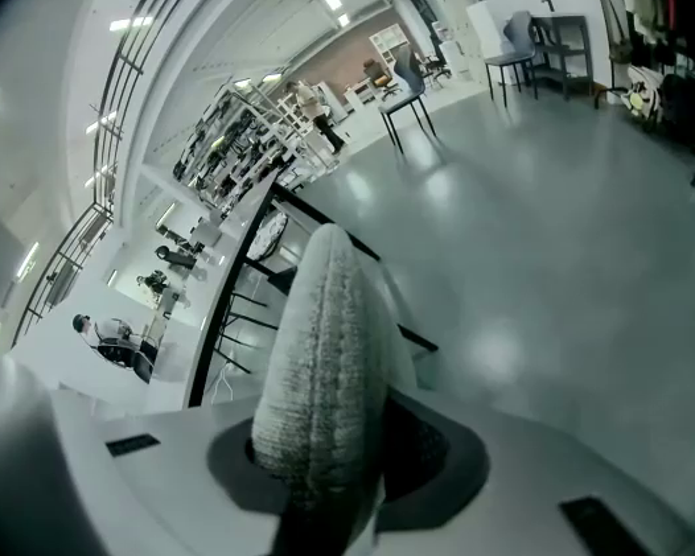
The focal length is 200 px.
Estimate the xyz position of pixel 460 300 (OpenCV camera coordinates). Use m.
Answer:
(0.466, 0.091, 0.749)

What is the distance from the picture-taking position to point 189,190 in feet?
8.863

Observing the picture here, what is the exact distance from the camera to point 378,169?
1.721 metres

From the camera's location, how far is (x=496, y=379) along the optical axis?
1.732 feet

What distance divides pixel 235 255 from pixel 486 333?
2.693ft

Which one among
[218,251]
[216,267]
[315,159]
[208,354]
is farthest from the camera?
[315,159]

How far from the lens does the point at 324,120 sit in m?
3.113

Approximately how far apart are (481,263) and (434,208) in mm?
483

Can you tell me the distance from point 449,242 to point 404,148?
130.9 centimetres

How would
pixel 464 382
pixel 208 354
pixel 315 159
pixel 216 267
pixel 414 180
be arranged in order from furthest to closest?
1. pixel 315 159
2. pixel 414 180
3. pixel 464 382
4. pixel 216 267
5. pixel 208 354

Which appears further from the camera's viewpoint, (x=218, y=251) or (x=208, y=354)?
(x=218, y=251)

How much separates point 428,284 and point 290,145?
8.238 feet

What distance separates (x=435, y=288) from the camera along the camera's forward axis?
844 millimetres

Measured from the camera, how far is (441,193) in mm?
1104

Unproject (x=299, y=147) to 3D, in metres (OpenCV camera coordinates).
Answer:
(-0.681, -1.831, 2.477)

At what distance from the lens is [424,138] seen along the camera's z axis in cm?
158.2

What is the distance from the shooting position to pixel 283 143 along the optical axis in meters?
2.205

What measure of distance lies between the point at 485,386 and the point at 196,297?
2.981 ft

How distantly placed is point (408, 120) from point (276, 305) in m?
2.585

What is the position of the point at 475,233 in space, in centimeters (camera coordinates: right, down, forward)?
(61.4, -22.1, 84.9)

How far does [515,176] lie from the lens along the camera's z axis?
836 mm

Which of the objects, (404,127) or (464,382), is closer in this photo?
(464,382)

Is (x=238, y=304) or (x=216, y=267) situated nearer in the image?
(x=216, y=267)
